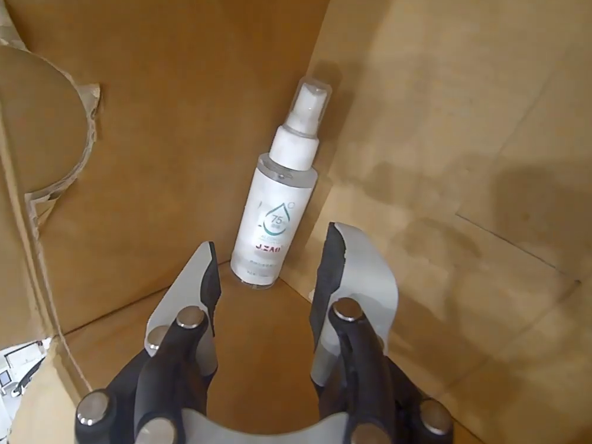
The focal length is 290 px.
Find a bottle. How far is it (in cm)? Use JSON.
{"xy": [285, 178], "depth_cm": 16.6}
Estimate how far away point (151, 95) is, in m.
0.120
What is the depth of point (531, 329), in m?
0.131
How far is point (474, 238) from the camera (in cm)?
13.6
